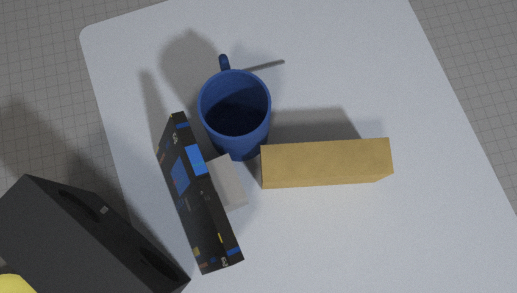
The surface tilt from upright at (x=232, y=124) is 90 degrees.
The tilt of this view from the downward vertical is 13 degrees.
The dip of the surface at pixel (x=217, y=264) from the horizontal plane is 67 degrees.
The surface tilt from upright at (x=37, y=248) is 90 degrees.
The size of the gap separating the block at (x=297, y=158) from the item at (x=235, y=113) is 0.5 cm.
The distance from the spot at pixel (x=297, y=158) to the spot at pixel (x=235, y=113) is 11.7 cm.
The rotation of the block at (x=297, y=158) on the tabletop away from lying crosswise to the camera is 4 degrees.
